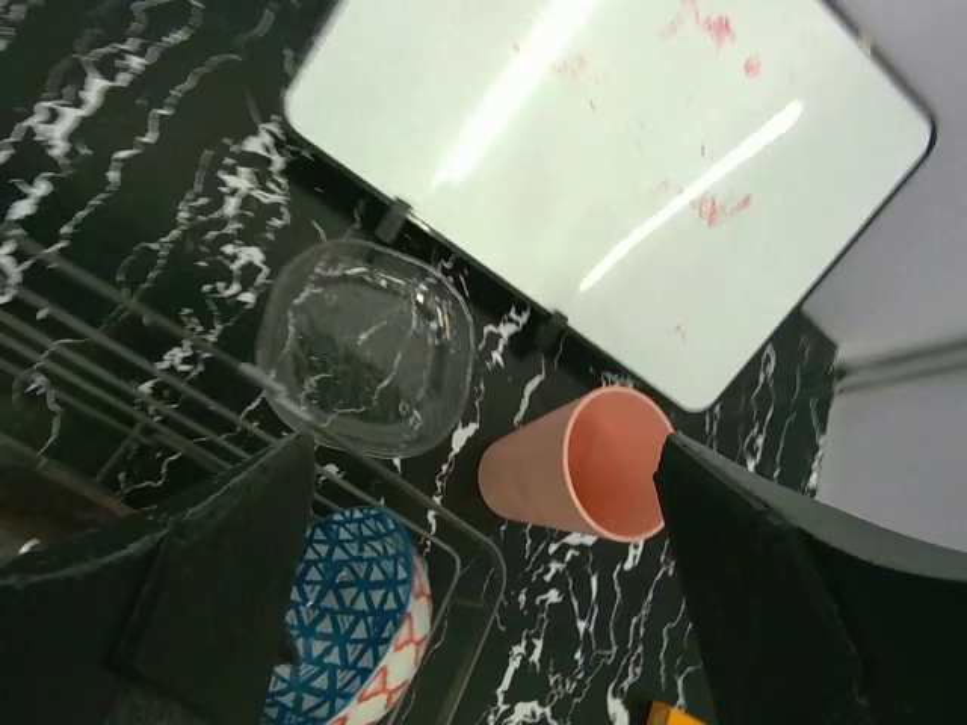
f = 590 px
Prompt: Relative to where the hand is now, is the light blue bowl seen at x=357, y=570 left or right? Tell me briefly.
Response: Should be left.

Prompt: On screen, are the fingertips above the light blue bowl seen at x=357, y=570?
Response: Yes.

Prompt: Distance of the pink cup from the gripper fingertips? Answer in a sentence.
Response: I estimate 26.4 centimetres.

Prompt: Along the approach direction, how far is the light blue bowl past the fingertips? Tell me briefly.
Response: Approx. 3.8 centimetres.

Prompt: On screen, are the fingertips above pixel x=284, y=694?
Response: Yes.

